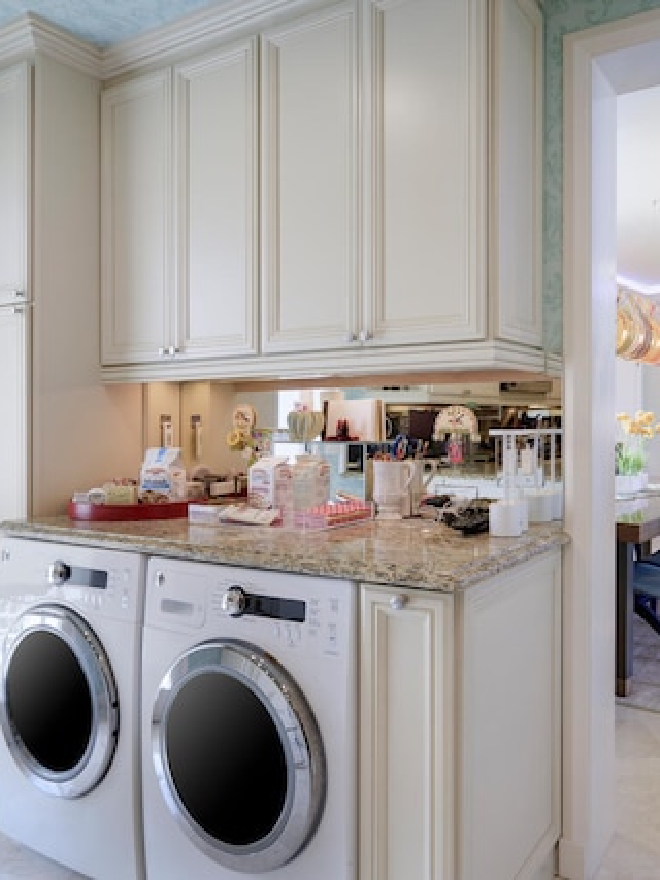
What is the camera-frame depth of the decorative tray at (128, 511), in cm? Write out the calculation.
Edge pixels: (68, 511), (188, 511)
Physical span across the view ~ 38.3 cm
Span in pixels = 188 - 68 = 120 px
Focal length ~ 670 px
Distance = focal length * physical span / span in pixels = 670 * 38.3 / 120 = 213.8 cm
